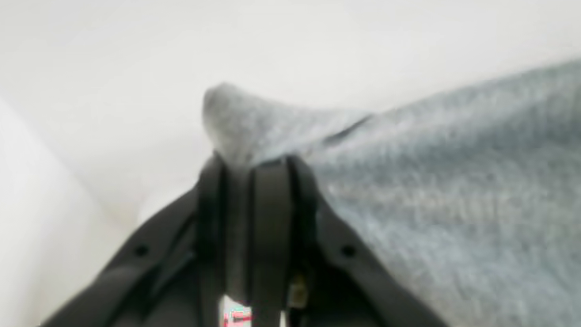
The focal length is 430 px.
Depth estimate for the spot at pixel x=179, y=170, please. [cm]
71.5cm.
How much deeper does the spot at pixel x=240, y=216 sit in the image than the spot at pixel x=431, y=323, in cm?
3.7cm.
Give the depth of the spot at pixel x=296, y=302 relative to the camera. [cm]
9.7cm.
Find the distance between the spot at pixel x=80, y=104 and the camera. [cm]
61.2cm.
